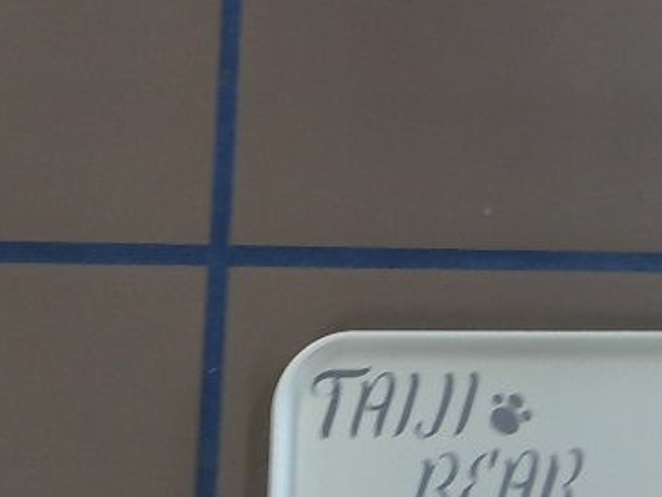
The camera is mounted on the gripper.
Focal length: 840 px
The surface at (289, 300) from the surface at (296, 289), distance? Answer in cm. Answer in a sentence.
My estimate is 0.6 cm.
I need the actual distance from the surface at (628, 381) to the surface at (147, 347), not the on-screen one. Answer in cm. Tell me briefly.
Best guess: 22.8 cm.
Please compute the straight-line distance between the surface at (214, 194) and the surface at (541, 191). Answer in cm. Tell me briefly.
Just about 15.8 cm.
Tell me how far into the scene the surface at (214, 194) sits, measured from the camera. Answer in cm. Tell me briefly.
Approximately 39.9 cm.
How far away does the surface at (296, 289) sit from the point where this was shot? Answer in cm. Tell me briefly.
Close to 39.8 cm.
